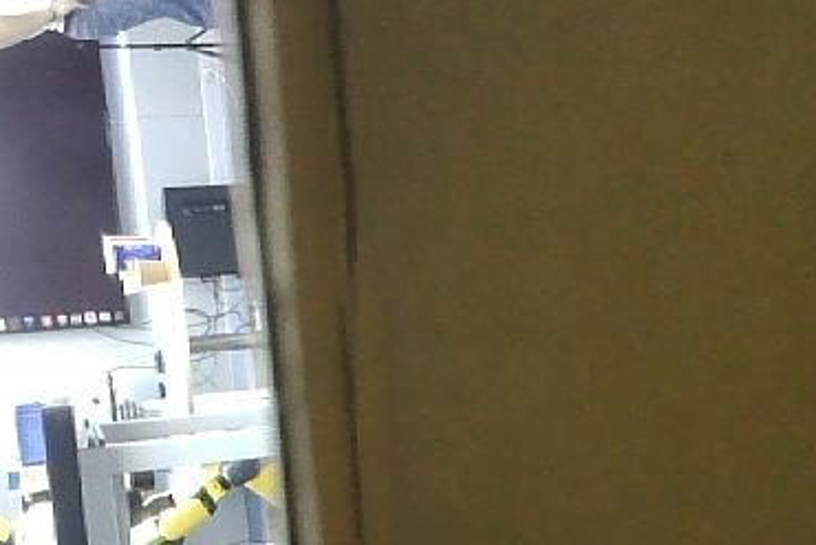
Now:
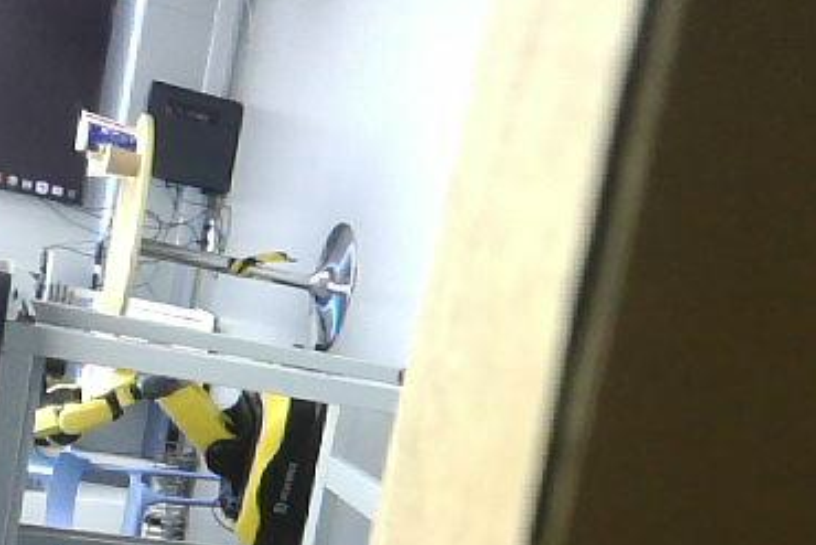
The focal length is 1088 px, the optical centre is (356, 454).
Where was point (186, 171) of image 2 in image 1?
[216, 262]
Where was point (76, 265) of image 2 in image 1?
[140, 380]
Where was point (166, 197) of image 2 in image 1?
[206, 291]
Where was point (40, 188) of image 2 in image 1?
[89, 319]
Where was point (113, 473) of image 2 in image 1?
out of view
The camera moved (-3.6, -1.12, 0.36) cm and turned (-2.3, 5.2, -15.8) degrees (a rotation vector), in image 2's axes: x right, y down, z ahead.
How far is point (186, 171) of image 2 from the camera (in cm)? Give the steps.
In image 1: (216, 262)
Lens distortion: small
Without the rotation = (216, 262) rotated by (2.3, -5.2, 15.8) degrees = (179, 169)
Shift in x = 179 - 186 = -7 px, too small to triangulate
Depth ≈ 608.5 cm
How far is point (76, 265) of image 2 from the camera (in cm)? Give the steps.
In image 1: (140, 380)
Lens distortion: small
Without the rotation = (140, 380) rotated by (2.3, -5.2, 15.8) degrees = (71, 263)
Shift in x = 71 - 76 = -5 px, too small to triangulate
Depth ≈ 618.6 cm
